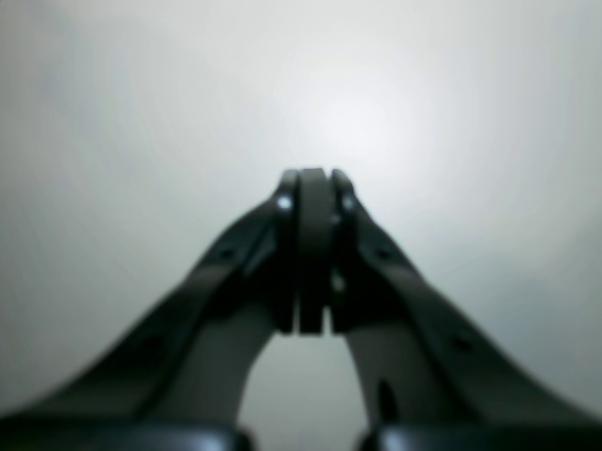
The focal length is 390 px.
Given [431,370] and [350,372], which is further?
[350,372]

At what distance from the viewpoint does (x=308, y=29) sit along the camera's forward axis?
287mm

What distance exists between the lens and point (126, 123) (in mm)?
285

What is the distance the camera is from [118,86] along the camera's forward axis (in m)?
0.301

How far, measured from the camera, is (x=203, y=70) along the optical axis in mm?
291

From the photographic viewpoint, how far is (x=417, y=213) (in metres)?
0.220

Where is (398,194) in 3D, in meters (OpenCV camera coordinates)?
(0.056, -0.018, 0.226)

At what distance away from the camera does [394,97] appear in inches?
9.92

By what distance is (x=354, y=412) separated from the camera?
0.191m

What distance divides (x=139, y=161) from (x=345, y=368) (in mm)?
191

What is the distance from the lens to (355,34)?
27.8cm

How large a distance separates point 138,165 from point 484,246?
0.224 metres

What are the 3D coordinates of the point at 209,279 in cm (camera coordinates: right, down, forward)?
(-1.8, 1.0, 7.6)

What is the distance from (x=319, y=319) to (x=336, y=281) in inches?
0.43

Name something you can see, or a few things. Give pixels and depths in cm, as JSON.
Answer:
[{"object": "bare table", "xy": [485, 98], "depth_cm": 24.0}]

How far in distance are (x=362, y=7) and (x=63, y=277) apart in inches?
10.93

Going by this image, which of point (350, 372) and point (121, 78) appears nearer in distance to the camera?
point (350, 372)

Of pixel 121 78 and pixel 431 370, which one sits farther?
pixel 121 78
